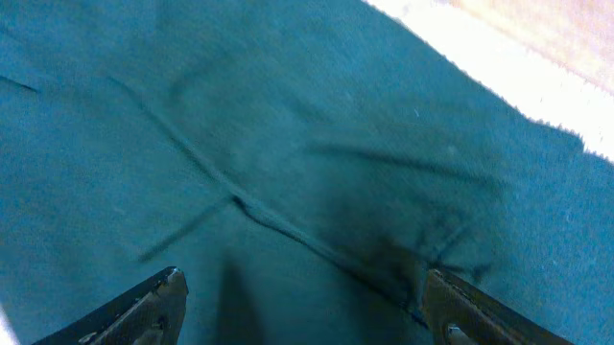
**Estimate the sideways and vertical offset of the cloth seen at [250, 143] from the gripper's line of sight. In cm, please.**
Just 2.2 cm left and 2.8 cm up.

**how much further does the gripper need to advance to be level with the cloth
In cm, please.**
The cloth: 5.0 cm.

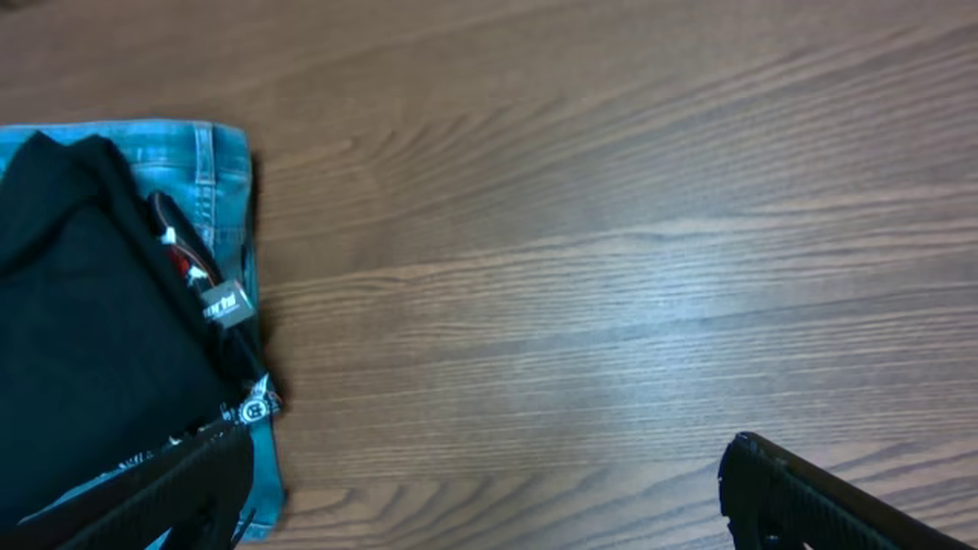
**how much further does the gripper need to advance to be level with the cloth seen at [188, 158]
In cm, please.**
The cloth seen at [188, 158]: 30.7 cm.

